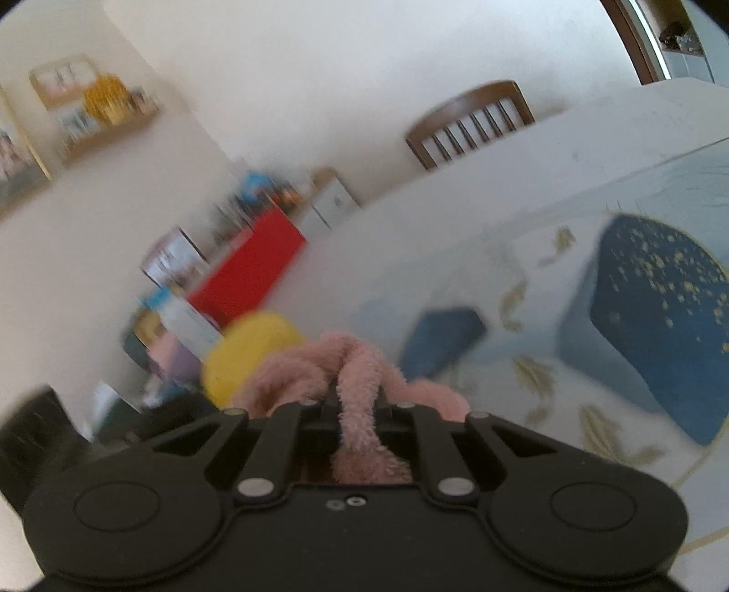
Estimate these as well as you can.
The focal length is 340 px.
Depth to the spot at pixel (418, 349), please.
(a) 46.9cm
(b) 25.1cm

(b)

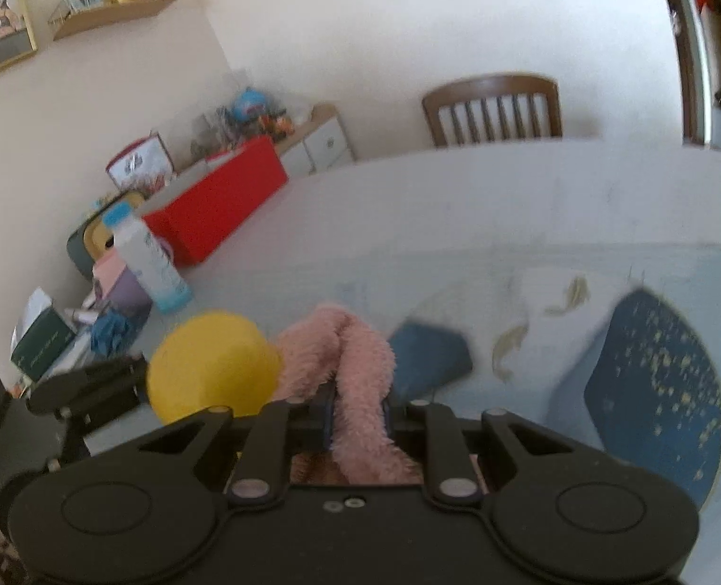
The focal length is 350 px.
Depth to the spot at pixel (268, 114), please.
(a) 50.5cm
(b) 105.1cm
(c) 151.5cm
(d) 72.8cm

(b)

